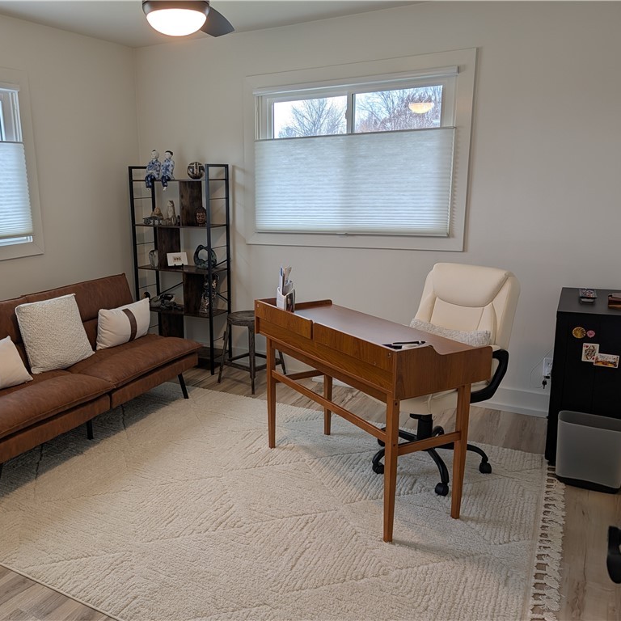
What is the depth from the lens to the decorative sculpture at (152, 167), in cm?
420.9
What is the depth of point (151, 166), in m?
4.161
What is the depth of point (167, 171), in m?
4.101
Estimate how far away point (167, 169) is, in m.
4.101
